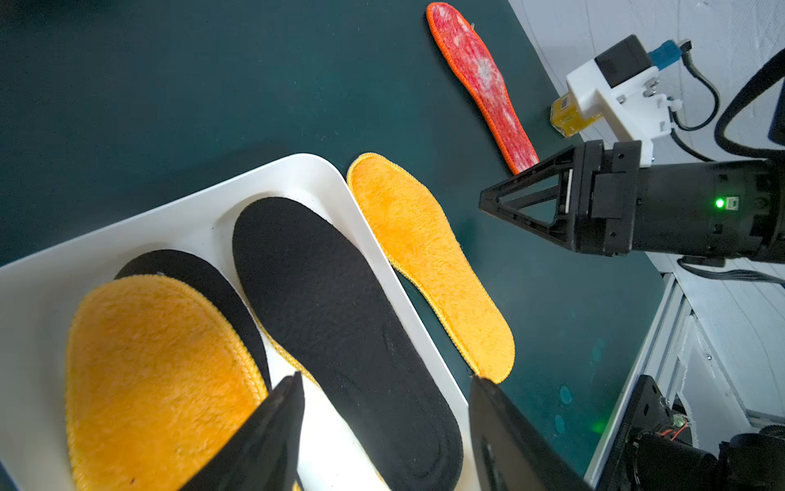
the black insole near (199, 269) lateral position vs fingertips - Left: 11.0 cm
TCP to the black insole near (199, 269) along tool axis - 7.2 cm
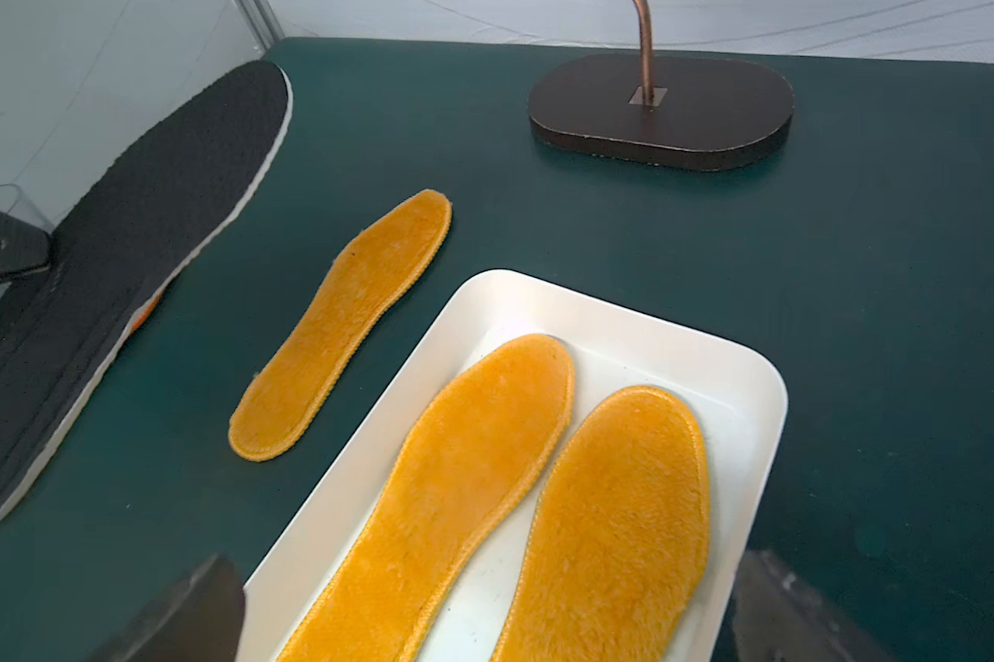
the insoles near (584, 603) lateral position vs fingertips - Right: 4.7 cm
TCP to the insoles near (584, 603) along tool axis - 9.6 cm
